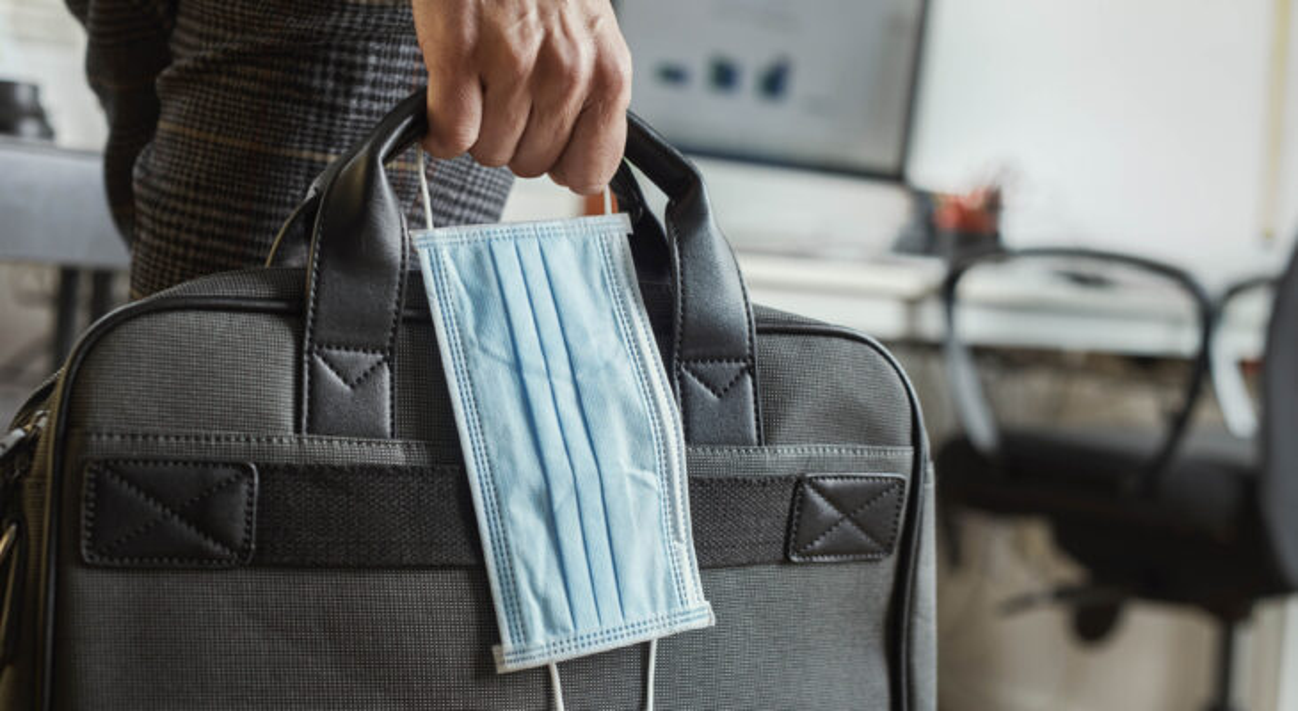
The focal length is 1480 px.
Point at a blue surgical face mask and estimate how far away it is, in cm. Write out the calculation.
Position in the image: (566, 436)
Edges: (516, 226), (612, 646)
Size in pixels = sqrt((612 - 516)^2 + (646 - 226)^2) = 431 px
Real size: about 17.2 cm
Depth = focal length * real size / size in pixels = 1480 * 17.2 / 431 = 59.1 cm
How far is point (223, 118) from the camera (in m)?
0.680
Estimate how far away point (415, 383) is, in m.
0.573
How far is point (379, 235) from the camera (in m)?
0.557
